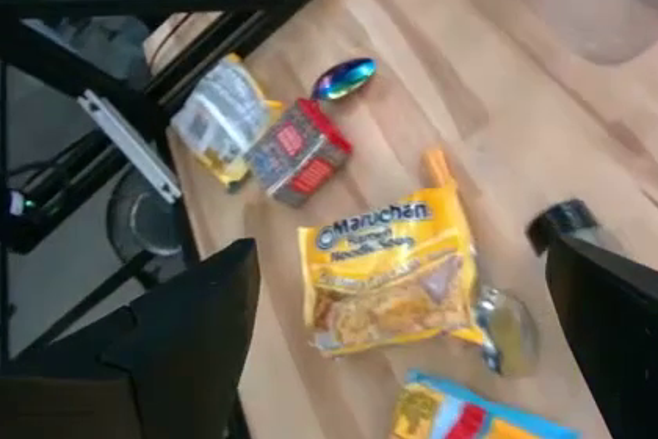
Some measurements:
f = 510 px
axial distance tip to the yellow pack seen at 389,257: 24.1 centimeters
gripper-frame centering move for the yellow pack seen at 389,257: right by 0.5 centimeters / down by 13.3 centimeters
